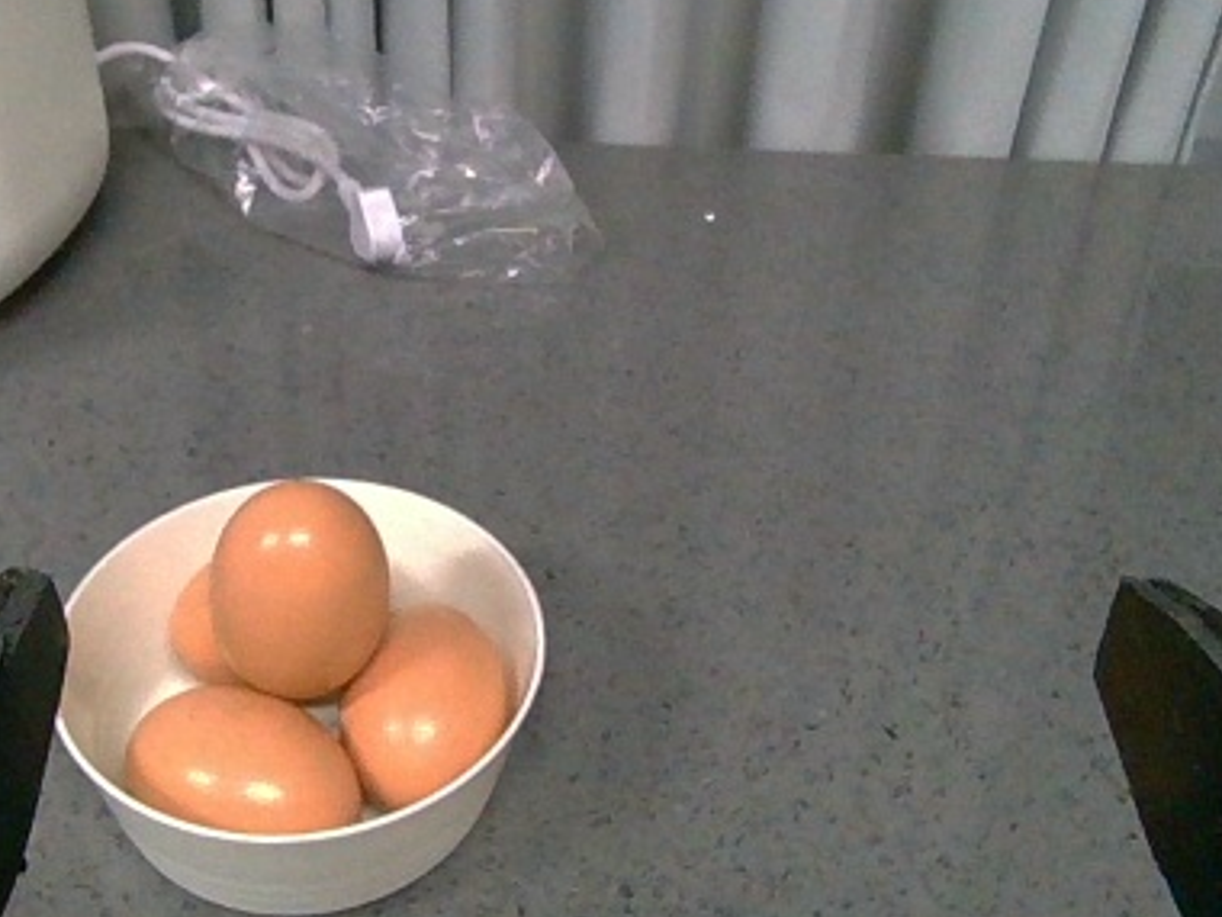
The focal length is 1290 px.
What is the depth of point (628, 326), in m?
0.540
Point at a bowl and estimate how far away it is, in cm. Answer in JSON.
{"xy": [297, 857], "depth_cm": 27.5}
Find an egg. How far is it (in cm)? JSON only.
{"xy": [300, 587], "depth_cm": 29.7}
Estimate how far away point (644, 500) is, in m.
0.437
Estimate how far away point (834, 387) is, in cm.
50.2
